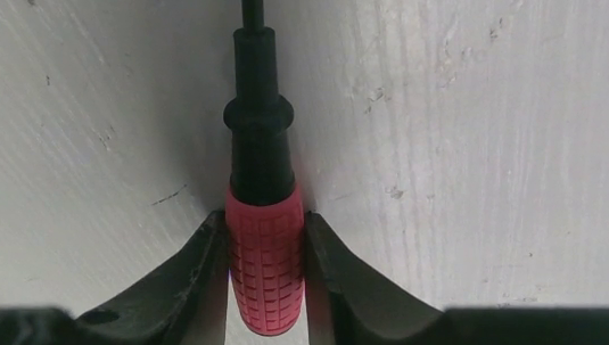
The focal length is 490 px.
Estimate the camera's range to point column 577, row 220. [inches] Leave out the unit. 6.3
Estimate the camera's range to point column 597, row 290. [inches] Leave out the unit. 7.4
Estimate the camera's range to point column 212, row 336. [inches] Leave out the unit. 3.8
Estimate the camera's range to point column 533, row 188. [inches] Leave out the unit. 5.8
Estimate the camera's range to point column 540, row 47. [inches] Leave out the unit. 4.6
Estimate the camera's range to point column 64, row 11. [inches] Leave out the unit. 4.0
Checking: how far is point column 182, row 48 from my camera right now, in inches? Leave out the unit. 4.3
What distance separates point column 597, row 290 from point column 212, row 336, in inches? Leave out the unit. 6.1
